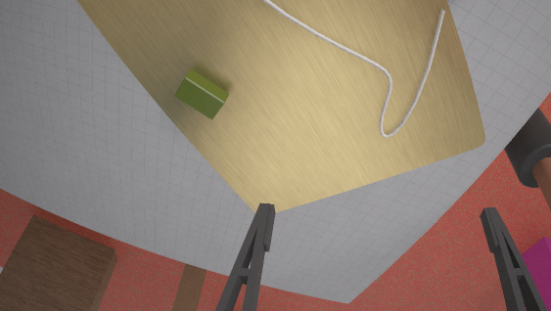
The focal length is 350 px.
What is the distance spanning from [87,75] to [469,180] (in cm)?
57.3

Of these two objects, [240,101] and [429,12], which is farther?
[240,101]

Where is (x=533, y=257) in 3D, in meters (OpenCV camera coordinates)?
(1.704, 0.696, 1.826)

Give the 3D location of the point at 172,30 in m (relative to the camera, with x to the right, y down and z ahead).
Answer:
(-0.123, -0.144, 0.383)

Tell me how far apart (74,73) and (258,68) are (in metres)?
0.273

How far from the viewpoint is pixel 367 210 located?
53.8cm

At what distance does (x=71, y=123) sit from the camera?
50.6cm

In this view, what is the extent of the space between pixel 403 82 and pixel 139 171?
0.425 m

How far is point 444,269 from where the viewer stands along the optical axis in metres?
2.141

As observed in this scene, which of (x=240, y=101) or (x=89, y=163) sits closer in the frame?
(x=240, y=101)

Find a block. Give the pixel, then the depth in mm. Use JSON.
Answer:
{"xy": [202, 94], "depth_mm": 410}

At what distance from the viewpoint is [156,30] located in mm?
385

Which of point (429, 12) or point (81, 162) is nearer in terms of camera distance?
point (429, 12)

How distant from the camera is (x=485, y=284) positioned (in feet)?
7.362

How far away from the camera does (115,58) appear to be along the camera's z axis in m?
0.417

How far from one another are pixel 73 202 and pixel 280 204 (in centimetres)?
44.5

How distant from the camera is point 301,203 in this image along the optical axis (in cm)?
54.7

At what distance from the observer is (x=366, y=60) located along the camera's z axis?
368 mm
